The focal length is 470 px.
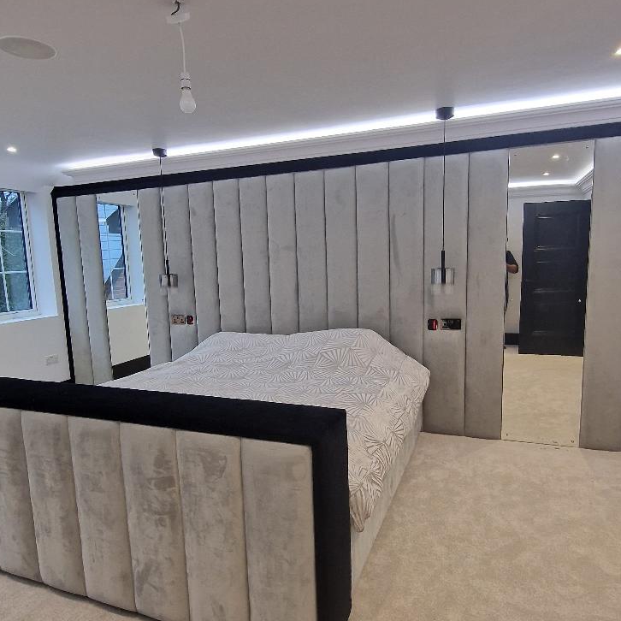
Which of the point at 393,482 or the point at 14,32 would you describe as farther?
the point at 393,482

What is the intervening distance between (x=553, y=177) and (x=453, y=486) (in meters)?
2.42

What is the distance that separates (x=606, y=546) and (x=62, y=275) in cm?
507

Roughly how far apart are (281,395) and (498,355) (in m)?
1.78

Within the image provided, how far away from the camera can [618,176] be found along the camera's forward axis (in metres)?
3.19

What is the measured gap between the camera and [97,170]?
14.7 ft

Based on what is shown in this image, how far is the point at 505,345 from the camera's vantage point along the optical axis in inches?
140

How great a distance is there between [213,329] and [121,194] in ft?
6.86

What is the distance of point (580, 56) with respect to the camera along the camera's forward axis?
96.7 inches

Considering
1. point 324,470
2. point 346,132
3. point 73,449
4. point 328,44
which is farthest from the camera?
point 346,132

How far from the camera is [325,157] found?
3.77 metres

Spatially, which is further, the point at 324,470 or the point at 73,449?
the point at 73,449

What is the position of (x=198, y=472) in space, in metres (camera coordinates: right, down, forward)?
(-0.37, 0.55, 1.53)

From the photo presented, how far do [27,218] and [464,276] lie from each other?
4336 millimetres

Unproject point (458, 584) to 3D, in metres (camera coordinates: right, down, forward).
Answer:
(0.63, 1.18, 1.95)

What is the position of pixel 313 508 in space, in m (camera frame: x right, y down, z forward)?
(0.01, 0.61, 1.40)

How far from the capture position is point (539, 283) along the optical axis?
3.85 m

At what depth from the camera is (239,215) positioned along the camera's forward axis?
159 inches

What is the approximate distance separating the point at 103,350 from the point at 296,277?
2406mm

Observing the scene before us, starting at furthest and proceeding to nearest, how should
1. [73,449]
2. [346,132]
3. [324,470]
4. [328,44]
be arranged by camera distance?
[346,132]
[328,44]
[73,449]
[324,470]

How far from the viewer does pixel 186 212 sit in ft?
13.8

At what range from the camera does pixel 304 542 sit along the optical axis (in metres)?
1.42

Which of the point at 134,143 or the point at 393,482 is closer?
the point at 393,482
